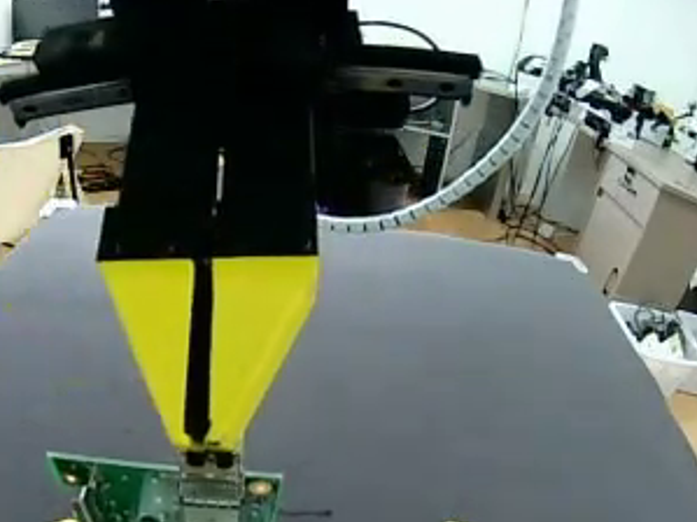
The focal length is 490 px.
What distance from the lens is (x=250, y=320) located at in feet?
0.34

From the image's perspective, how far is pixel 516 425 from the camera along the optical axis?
35.4 cm

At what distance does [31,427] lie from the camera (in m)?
0.26

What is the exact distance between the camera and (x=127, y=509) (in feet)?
0.39

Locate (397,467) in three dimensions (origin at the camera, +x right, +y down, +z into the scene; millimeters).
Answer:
(35, 133, 301)

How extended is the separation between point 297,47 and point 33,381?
31.1cm

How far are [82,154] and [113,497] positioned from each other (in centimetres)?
313.8

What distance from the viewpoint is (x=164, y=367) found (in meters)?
0.10

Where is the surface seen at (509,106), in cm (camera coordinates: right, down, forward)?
(93.8, -90.6, 262.7)

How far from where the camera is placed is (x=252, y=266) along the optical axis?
106 mm

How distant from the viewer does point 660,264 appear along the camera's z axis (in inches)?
66.41

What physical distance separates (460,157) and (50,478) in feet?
9.30

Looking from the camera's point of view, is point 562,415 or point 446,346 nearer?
point 562,415

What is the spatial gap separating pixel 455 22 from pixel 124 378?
2.79 m

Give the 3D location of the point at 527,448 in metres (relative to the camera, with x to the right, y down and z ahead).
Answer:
(0.141, 0.133, 0.334)

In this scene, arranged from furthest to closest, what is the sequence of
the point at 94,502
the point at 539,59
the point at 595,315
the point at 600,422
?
the point at 539,59 → the point at 595,315 → the point at 600,422 → the point at 94,502

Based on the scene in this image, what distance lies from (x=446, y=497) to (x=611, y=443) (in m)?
0.18

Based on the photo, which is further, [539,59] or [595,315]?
[539,59]

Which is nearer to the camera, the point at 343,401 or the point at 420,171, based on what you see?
the point at 343,401

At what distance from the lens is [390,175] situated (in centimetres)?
261.0

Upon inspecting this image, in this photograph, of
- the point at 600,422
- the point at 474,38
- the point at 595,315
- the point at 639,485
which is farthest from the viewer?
the point at 474,38

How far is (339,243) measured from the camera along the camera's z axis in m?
0.54

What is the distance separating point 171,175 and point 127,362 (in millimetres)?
267
